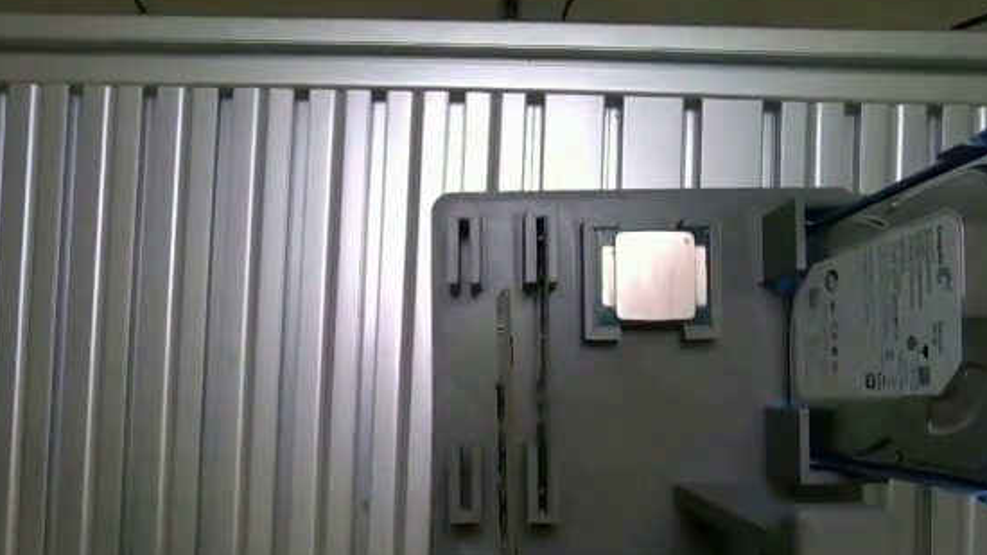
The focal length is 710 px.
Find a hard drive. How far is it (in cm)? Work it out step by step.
Location: (907, 302)
Opposite edges: (907, 194), (907, 469)
Span in the image = 469 − 194 = 275 px
Physical span ≈ 9.7 cm
Depth = focal length × physical span / span in the image = 710 × 9.7 / 275 = 25.0 cm
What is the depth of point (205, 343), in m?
0.360
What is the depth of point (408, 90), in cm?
36.2
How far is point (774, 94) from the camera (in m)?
0.352
